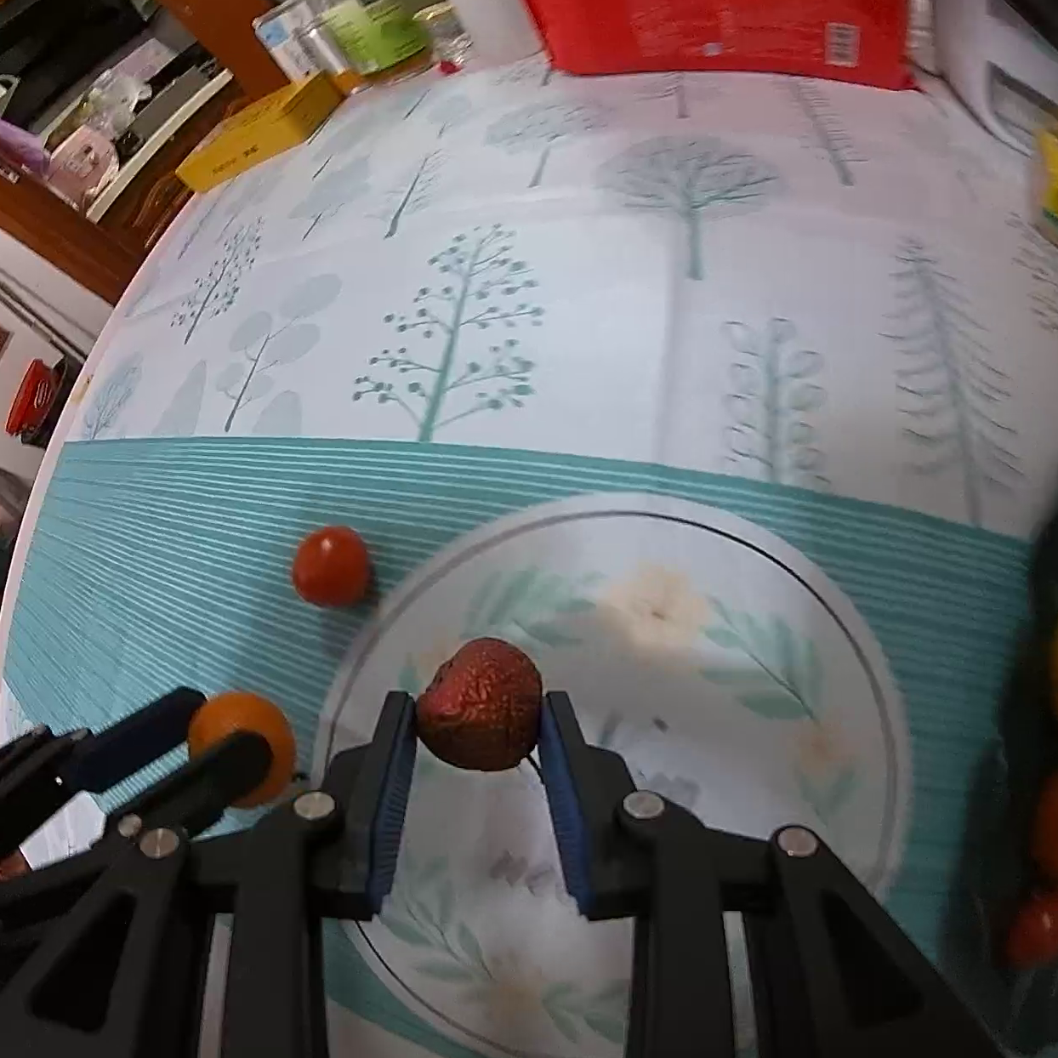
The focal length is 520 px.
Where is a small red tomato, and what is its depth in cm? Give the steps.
Location: (329, 559)
Opposite edges: (329, 606), (333, 526)
Size in the image = sqrt((333 - 329)^2 + (606 - 526)^2) = 80 px
Real size ≈ 2.7 cm
Depth = focal length * real size / size in the image = 520 * 2.7 / 80 = 17.6 cm
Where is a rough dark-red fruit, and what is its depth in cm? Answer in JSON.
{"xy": [480, 705], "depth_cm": 11.0}
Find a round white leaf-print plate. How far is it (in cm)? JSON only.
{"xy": [702, 651], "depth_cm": 14.0}
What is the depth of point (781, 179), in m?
0.165
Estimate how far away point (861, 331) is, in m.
0.140
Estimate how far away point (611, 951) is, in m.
0.125
